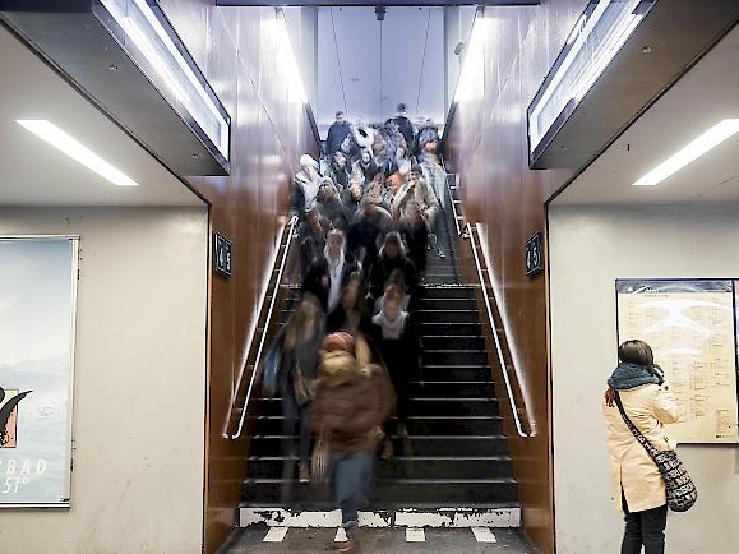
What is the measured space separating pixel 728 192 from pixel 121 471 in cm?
465

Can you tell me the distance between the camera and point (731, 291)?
5.29m

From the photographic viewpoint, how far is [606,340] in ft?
17.1

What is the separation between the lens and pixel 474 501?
6159 mm

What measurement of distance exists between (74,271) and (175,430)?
1.40 m

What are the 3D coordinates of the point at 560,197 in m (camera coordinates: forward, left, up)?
(5.12, -1.33, 0.55)

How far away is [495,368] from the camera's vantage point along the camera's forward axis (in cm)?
723

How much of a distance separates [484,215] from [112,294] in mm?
4394

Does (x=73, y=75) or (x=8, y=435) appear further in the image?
(x=8, y=435)

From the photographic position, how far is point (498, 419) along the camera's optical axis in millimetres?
6874

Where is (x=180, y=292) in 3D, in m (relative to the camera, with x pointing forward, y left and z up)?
(5.44, 1.39, -0.12)

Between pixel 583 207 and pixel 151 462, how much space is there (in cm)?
360

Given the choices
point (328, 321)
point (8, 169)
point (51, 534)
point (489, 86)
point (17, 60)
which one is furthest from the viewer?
point (489, 86)

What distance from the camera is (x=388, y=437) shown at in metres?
6.58

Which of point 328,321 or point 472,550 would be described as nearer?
point 472,550

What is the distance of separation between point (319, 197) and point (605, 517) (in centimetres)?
654

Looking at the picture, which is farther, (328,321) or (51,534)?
(328,321)

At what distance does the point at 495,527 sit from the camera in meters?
5.94

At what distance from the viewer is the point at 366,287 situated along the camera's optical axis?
8.16m

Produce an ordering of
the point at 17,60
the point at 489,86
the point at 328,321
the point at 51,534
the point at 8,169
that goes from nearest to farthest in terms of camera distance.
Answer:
the point at 17,60, the point at 8,169, the point at 51,534, the point at 328,321, the point at 489,86

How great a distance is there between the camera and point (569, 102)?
3626 mm

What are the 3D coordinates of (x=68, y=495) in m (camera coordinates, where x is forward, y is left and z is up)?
(5.22, 2.13, -1.55)

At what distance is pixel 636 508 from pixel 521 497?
7.23ft
